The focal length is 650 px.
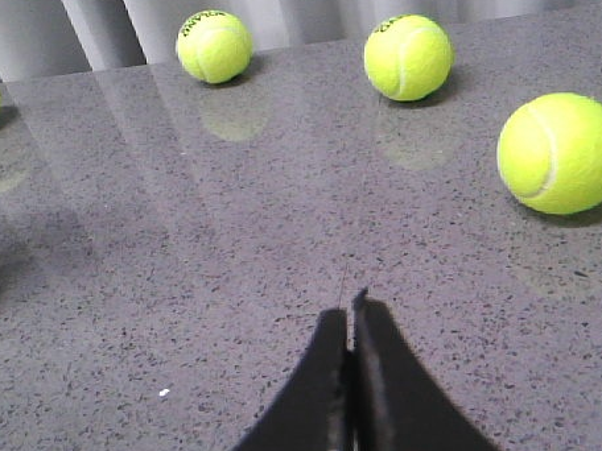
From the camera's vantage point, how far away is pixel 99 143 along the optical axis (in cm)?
57.1

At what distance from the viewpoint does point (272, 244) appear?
400 millimetres

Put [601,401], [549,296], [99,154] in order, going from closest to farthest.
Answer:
[601,401]
[549,296]
[99,154]

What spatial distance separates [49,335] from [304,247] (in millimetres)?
150

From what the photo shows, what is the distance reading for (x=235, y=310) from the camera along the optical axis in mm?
361

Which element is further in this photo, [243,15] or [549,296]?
[243,15]

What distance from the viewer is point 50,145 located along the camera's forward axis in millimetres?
588

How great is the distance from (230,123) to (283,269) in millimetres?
209

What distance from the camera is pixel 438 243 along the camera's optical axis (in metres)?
0.36

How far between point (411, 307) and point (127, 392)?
0.478 ft

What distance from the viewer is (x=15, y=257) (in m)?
0.46

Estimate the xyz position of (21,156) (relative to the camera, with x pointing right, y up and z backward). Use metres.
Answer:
(-0.243, 0.061, -0.586)

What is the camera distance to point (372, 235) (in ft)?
1.26

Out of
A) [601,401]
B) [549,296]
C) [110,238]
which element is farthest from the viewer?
[110,238]

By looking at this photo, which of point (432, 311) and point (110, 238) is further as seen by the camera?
point (110, 238)

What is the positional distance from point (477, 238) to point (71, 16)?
528 mm

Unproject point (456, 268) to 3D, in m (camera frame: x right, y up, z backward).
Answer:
(0.083, -0.023, -0.346)

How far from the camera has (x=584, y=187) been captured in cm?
32.8

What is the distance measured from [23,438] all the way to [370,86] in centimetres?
36.2

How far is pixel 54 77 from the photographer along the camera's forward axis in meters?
0.74

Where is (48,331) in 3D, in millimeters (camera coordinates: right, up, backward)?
(-142, -59, -385)

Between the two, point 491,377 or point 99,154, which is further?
point 99,154

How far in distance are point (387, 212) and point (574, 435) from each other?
176 mm
